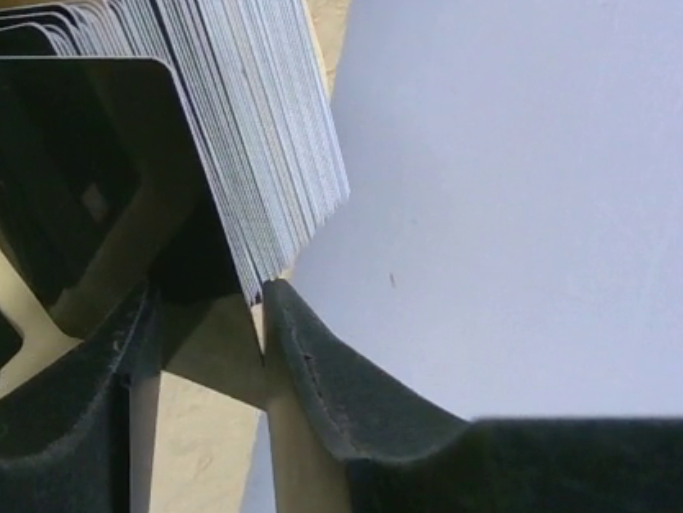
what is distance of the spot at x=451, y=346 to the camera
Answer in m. It's roughly 0.286 metres from the lens.
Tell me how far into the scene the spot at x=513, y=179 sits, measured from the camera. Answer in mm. Around 273 millimetres.
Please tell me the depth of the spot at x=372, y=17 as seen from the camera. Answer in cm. It's roughly 30.3 centimetres from the lens.
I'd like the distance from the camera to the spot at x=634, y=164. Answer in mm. 251 millimetres.
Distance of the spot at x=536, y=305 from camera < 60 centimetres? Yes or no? yes
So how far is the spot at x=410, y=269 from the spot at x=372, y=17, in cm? It's about 10.8 centimetres.
